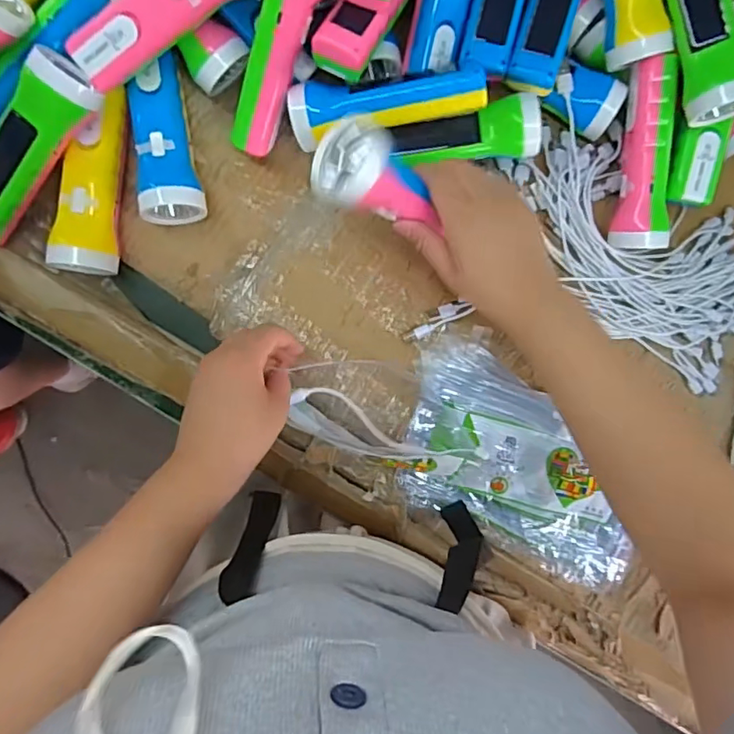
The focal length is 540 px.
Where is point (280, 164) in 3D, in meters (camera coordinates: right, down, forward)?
(-0.078, -0.187, 0.499)

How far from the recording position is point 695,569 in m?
0.314

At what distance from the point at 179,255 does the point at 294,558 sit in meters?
0.289

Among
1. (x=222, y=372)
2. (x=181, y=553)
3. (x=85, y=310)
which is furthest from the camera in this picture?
(x=85, y=310)

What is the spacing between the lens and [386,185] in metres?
0.384

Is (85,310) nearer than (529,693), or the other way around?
(529,693)

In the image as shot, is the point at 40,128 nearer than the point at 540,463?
Yes

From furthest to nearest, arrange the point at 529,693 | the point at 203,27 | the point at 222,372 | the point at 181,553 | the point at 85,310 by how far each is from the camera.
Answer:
the point at 85,310, the point at 203,27, the point at 222,372, the point at 181,553, the point at 529,693

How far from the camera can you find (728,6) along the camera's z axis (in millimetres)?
395

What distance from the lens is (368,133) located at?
13.36 inches

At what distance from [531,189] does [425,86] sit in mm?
144

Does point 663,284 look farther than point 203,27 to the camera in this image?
Yes

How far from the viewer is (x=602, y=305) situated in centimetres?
50.2

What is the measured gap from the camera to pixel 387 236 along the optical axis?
1.672 ft

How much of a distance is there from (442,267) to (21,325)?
382 mm

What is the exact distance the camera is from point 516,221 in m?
0.376

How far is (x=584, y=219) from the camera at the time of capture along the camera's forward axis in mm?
492

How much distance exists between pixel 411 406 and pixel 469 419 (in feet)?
0.183

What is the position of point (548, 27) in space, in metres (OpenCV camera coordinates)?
(0.154, -0.288, 0.440)

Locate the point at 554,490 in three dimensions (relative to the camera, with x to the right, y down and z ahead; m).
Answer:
(0.182, 0.118, 0.515)

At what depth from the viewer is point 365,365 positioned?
51.7cm

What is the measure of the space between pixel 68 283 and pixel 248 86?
230 mm

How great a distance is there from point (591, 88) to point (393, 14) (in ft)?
0.610
